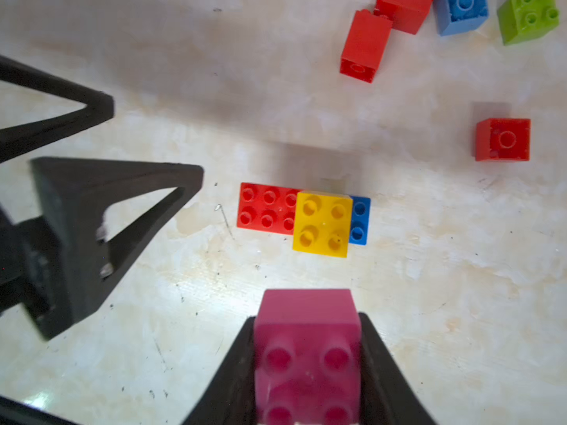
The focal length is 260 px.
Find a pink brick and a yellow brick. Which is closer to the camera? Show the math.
Pink brick: at (308, 331), depth ≈ 7.7 cm
Yellow brick: at (324, 210), depth ≈ 16.7 cm
Comparison: 7.7 < 16.7
Closer to the camera: pink brick
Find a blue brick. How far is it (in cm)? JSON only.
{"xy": [360, 202], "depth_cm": 18.8}
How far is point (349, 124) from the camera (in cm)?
24.6
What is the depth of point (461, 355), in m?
0.236
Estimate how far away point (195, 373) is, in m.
0.256
